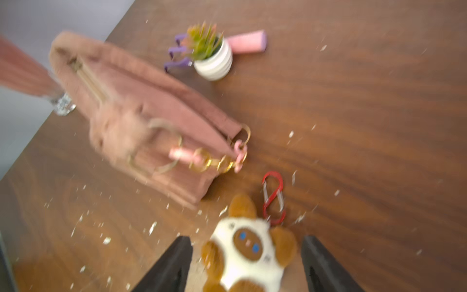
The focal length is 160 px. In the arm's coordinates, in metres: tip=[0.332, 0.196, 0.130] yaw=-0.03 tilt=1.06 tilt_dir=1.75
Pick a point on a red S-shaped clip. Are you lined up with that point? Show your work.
Red S-shaped clip: at (278, 193)
Going straight down, the gripper lands at: (267, 246)
Offset right in the image ≈ 0.011 m
Offset up in the image ≈ 0.051 m
Image right, in the arm's axes = (cos(yaw), sin(yaw)) = (cos(-0.03), sin(-0.03)) = (1.000, -0.030)
Image up, in the arm's axes = (-sin(yaw), cos(yaw)) = (0.030, 1.000)
Move = offset right × image right + offset up × image up = 0.011 × (1.000, -0.030) + 0.051 × (0.030, 1.000) = (0.013, 0.051) m
Goal = tip + move = (0.332, 0.196) + (0.013, 0.051) = (0.345, 0.247) m
Distance to move = √(0.013² + 0.051²) = 0.053 m
Lined up (within 0.02 m)? 0.053 ≥ 0.02, so no
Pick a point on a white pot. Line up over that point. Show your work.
White pot: at (213, 68)
Going straight down, the gripper lands at: (267, 246)
Offset right in the image ≈ -0.063 m
Offset up in the image ≈ 0.234 m
Image right, in the arm's axes = (cos(yaw), sin(yaw)) = (cos(-0.03), sin(-0.03)) = (1.000, -0.030)
Image up, in the arm's axes = (-sin(yaw), cos(yaw)) = (0.030, 1.000)
Move = offset right × image right + offset up × image up = -0.063 × (1.000, -0.030) + 0.234 × (0.030, 1.000) = (-0.056, 0.236) m
Goal = tip + move = (0.332, 0.196) + (-0.056, 0.236) = (0.276, 0.432) m
Distance to move = √((-0.056)² + 0.236²) = 0.243 m
Lined up before the move (within 0.02 m)? 0.243 ≥ 0.02, so no
